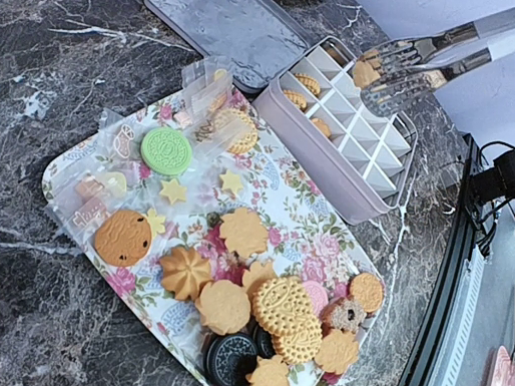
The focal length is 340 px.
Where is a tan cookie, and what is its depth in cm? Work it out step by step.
Location: (122, 240)
Edges: (106, 220), (143, 256)
Span in the image = √((143 − 106)² + (256 − 220)²) = 52 px
True span ≈ 3.7 cm
Distance = focal length × true span / span in the image = 340 × 3.7 / 52 = 24.2 cm
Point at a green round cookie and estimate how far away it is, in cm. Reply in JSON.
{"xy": [166, 151], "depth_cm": 27.1}
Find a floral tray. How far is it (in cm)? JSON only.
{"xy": [312, 245], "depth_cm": 33.5}
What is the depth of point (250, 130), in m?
0.321
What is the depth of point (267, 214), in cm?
31.7
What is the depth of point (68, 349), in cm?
20.4
